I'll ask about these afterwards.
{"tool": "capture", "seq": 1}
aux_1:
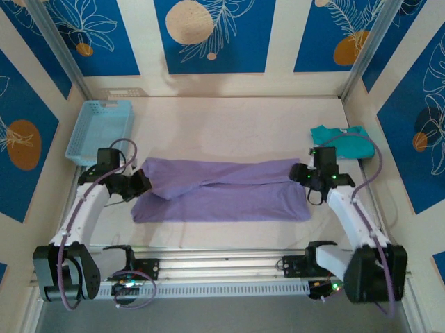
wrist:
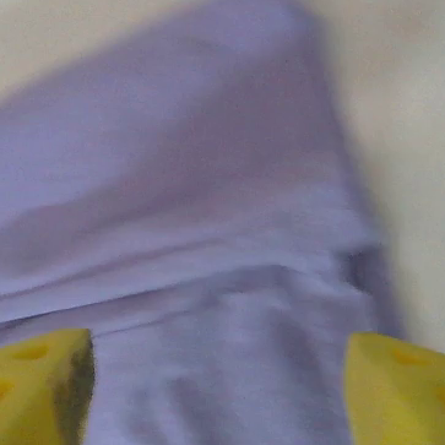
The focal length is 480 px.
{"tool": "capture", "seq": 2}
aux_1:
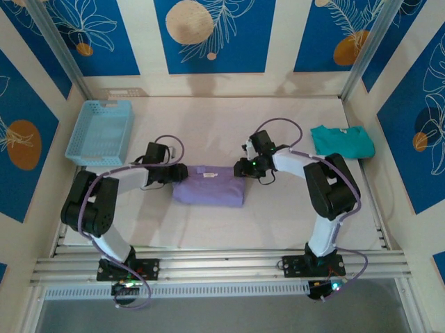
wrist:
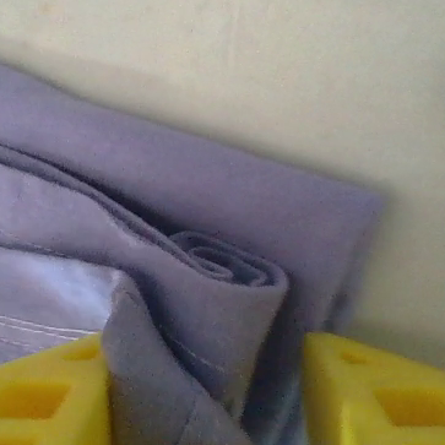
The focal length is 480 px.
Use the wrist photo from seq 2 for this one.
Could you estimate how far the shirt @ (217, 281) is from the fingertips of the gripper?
1.9 cm in a straight line.
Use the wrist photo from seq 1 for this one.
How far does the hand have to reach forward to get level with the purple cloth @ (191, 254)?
Roughly 9.8 cm ahead of the tips.
